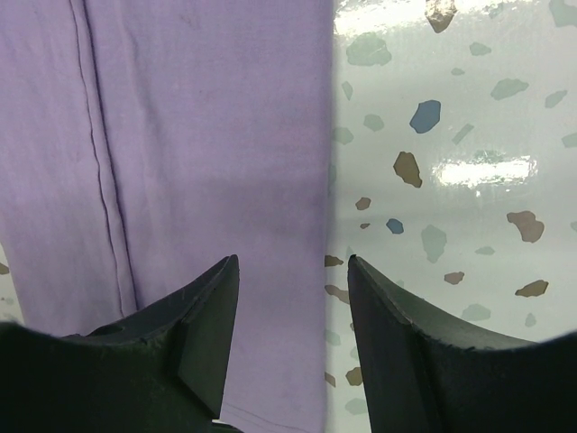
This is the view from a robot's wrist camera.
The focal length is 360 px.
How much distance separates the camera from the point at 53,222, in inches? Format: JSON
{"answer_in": 9.8}
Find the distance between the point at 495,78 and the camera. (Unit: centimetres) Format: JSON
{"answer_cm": 15.1}
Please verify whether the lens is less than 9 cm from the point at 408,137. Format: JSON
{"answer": false}
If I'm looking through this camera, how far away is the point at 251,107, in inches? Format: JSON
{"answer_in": 7.2}
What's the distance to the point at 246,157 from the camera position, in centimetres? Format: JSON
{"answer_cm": 19.3}
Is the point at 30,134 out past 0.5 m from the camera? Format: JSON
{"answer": false}
